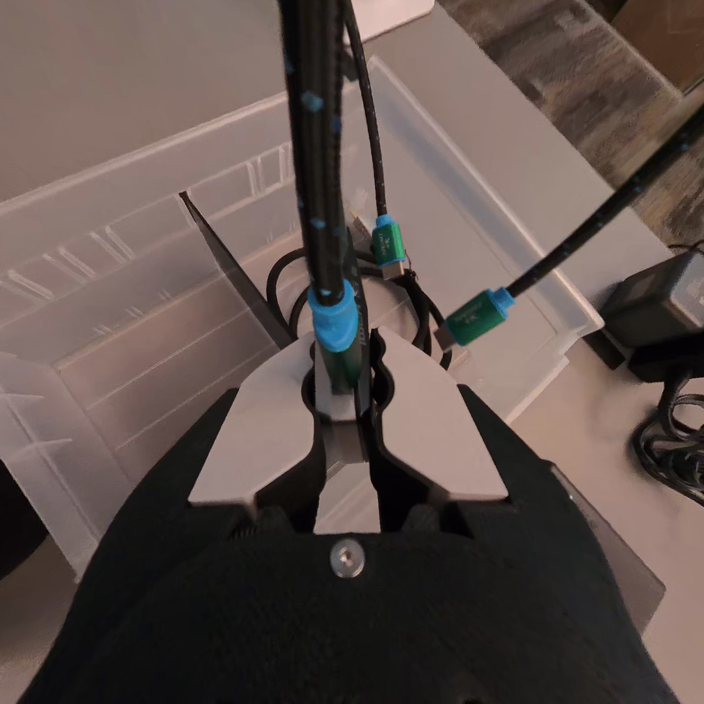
| d(point (37, 303), point (415, 492)) (centimetres) | 21.8 |
| distance from camera to point (485, 282) (centimetres) | 27.4 |
| distance from camera to point (687, 188) (centimetres) | 148.4 |
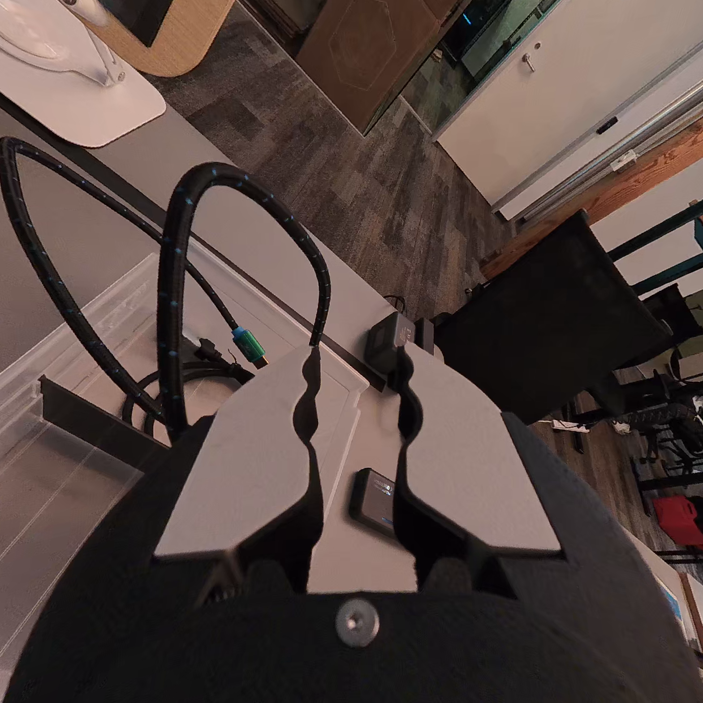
| d(point (73, 88), point (278, 196)) (centimetres) | 137.7 |
| distance from camera to point (495, 348) (centimetres) | 82.1 |
| distance from camera to point (73, 88) (centimetres) | 40.7 |
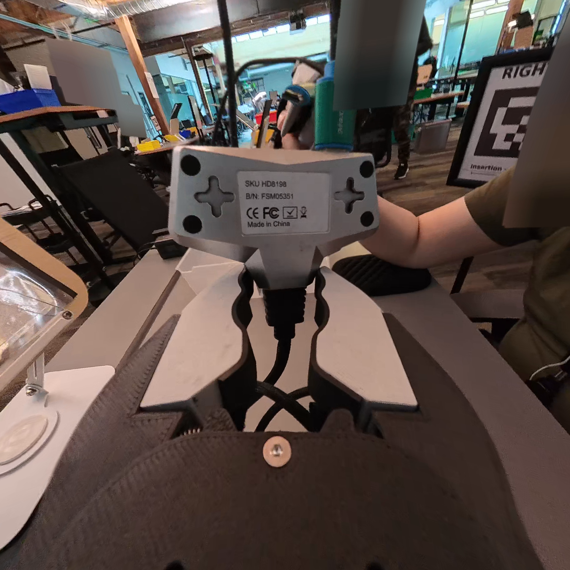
| d(point (436, 240), point (148, 237)) (centimetres) | 101.7 |
| distance from camera to point (436, 240) (centimetres) | 43.0 |
| distance from camera to point (368, 317) (centimetres) | 9.0 |
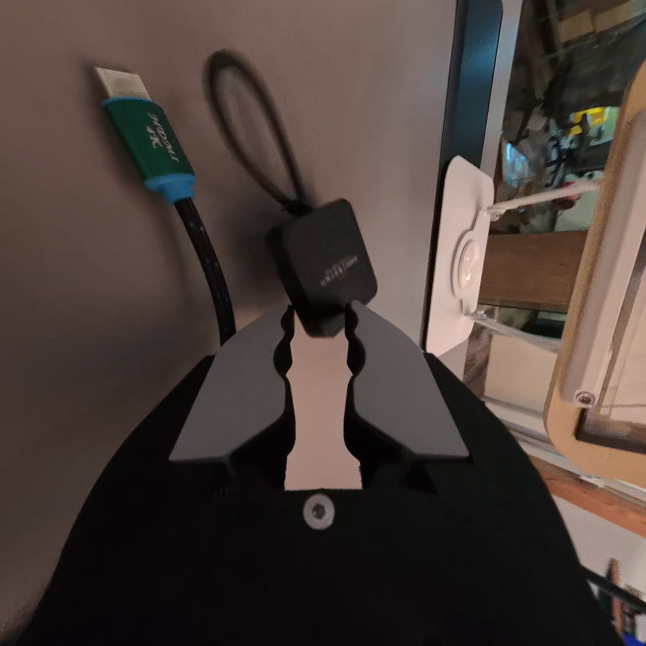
| d(point (266, 456), point (533, 477)) (centimetres) | 6.2 |
| distance from camera to point (533, 477) (centimetres) | 5.9 |
| distance from camera to point (515, 150) (centimetres) | 247.1 |
